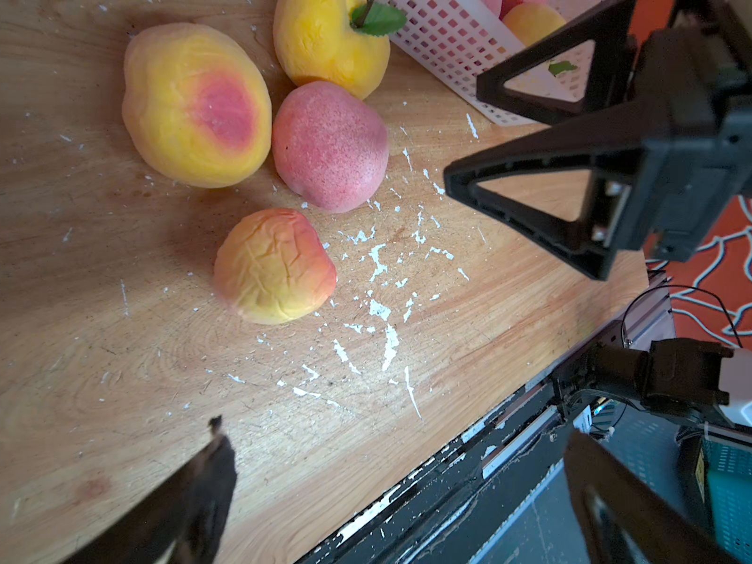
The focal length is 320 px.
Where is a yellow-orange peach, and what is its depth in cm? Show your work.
Pixel: (276, 275)
Edges: (220, 296), (319, 242)
Span in pixels = sqrt((319 - 220)^2 + (296 - 242)^2) = 113 px
Actual span: about 6.5 cm
Depth = focal length * actual span / span in pixels = 320 * 6.5 / 113 = 18.4 cm
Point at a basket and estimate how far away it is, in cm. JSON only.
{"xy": [458, 40], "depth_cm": 26.0}
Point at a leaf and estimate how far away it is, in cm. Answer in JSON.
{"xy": [389, 20], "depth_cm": 20.1}
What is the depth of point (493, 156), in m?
0.131
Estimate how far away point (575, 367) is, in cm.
43.5
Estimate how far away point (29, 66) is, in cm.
17.5
